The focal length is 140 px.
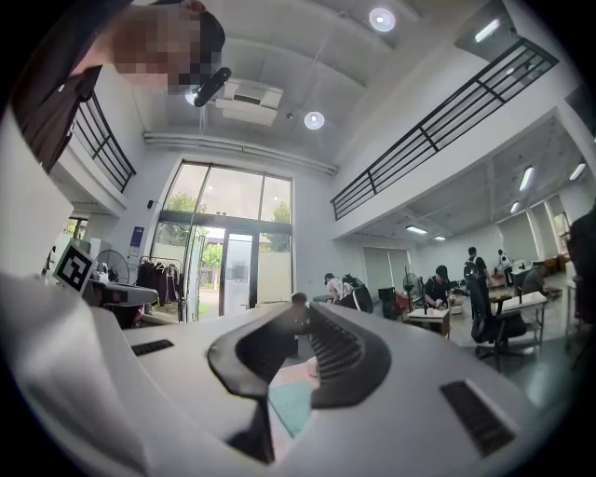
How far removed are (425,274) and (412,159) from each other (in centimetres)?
516.5

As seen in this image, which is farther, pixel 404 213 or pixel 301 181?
pixel 301 181

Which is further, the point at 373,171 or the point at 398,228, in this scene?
the point at 398,228

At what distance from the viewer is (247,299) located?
9.711ft

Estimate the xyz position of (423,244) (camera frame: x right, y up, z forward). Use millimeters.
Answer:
(5327, -384, 5010)

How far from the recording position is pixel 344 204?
3.898m

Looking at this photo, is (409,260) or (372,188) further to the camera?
(409,260)

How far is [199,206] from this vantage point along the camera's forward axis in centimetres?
318.6

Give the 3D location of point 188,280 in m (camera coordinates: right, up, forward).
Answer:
(-2.549, -1.020, 2.596)

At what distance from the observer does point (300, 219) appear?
385.2 centimetres

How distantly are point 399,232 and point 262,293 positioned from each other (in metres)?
4.520

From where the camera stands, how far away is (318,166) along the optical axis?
4376 mm

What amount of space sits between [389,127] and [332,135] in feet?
7.237

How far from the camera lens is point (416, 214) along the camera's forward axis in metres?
2.768

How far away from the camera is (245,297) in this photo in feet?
9.706

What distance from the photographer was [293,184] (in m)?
4.206

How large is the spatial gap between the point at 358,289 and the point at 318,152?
4.813 m
